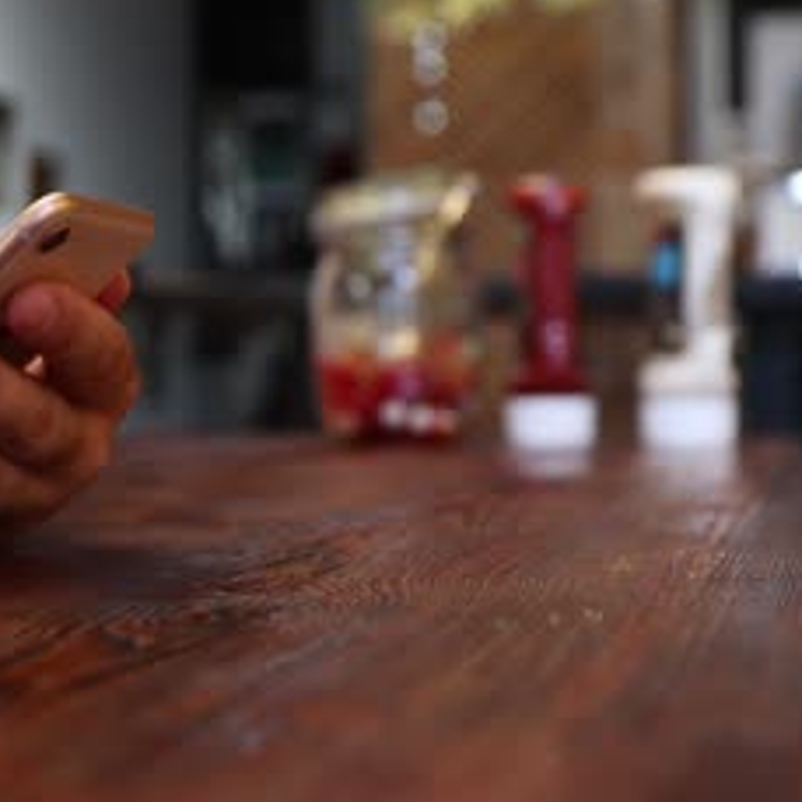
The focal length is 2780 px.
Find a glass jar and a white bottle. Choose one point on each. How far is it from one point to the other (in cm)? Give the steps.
Glass jar: pixel (393, 309), depth: about 167.5 cm
White bottle: pixel (695, 309), depth: about 162.7 cm
Offset in the image plane: about 17.0 cm
Depth offset = 167.5 - 162.7 = 4.8 cm
Total distance = sqrt(offset in the image plane^2 + depth offset^2) = sqrt(17.0^2 + 4.8^2) = 17.7 cm
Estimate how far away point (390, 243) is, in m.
1.695
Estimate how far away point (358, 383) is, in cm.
162.0
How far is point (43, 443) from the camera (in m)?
1.002
